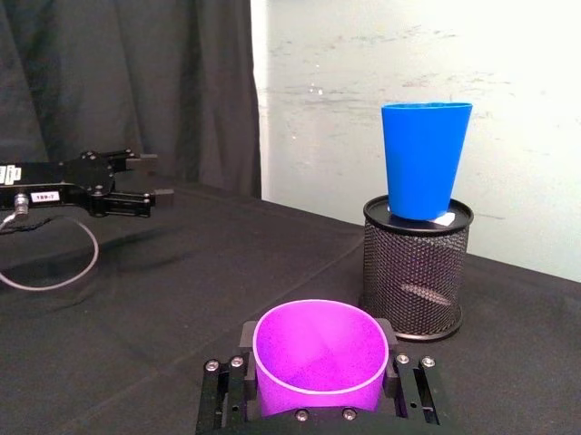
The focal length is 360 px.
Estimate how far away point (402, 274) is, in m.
0.268
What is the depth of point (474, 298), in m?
0.338
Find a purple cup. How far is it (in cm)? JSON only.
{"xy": [321, 353], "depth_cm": 16.6}
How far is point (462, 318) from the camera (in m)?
0.305
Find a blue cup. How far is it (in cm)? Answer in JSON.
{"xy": [424, 133], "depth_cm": 23.6}
